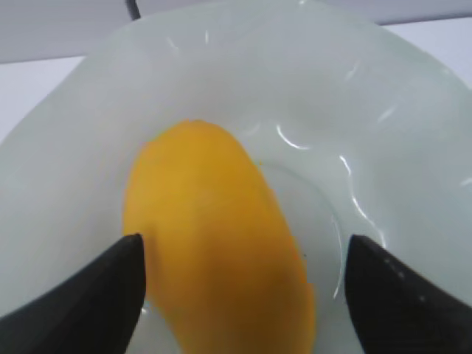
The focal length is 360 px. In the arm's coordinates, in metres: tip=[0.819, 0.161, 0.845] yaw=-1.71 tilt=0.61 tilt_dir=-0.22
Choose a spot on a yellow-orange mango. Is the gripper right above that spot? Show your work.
Yellow-orange mango: at (214, 243)
Going straight down, the gripper lands at: (243, 271)
Gap right in the picture ≈ -0.010 m
Gap up in the picture ≈ 0.009 m
Picture right, in the arm's axes = (cos(yaw), sin(yaw)) = (cos(-1.71), sin(-1.71)) = (-0.139, -0.990)
Picture up, in the arm's axes = (-sin(yaw), cos(yaw)) = (0.990, -0.139)
Move = gap right · picture right + gap up · picture up = -0.010 · (-0.139, -0.990) + 0.009 · (0.990, -0.139) = (0.010, 0.009) m
New position = tip + move = (0.819, 0.161) + (0.010, 0.009) = (0.829, 0.170) m
Distance to move = √(0.010² + 0.009²) = 0.013 m
Lined up (within 0.02 m)? 0.013 < 0.02, so yes
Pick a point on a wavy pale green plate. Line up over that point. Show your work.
Wavy pale green plate: at (369, 110)
Going straight down, the gripper lands at: (243, 271)
Gap right in the picture ≈ 0.058 m
Gap up in the picture ≈ 0.069 m
Picture right, in the arm's axes = (cos(yaw), sin(yaw)) = (cos(-1.71), sin(-1.71)) = (-0.139, -0.990)
Picture up, in the arm's axes = (-sin(yaw), cos(yaw)) = (0.990, -0.139)
Move = gap right · picture right + gap up · picture up = 0.058 · (-0.139, -0.990) + 0.069 · (0.990, -0.139) = (0.060, -0.067) m
New position = tip + move = (0.819, 0.161) + (0.060, -0.067) = (0.879, 0.094) m
Distance to move = √(0.060² + (-0.067)²) = 0.090 m
Lined up to begin with (within 0.02 m)? 0.090 ≥ 0.02, so no
